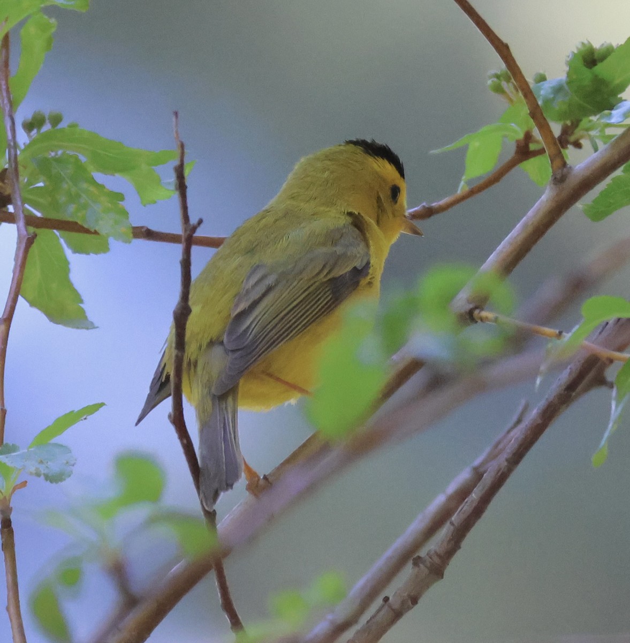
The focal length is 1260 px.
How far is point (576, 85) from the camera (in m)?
0.280
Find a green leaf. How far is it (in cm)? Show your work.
Location: (106, 158)
Edges: (35, 136), (172, 193)
Apparent span = √((172 - 35)² + (193 - 136)²) = 148 px
Actual span ≈ 3.6 cm
Distance from the camera = focal length · actual span / apparent span = 1260 · 3.6 / 148 = 30.6 cm
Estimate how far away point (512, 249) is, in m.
0.275
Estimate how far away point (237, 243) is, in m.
0.433
